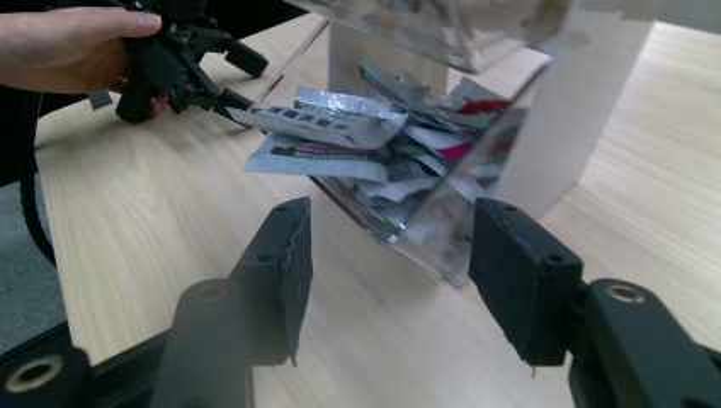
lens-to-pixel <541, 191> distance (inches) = 8
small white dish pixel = Small white dish not found.
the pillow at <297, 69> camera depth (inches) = Not in the image.
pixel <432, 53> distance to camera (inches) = 5
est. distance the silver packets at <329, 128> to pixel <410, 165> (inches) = 2
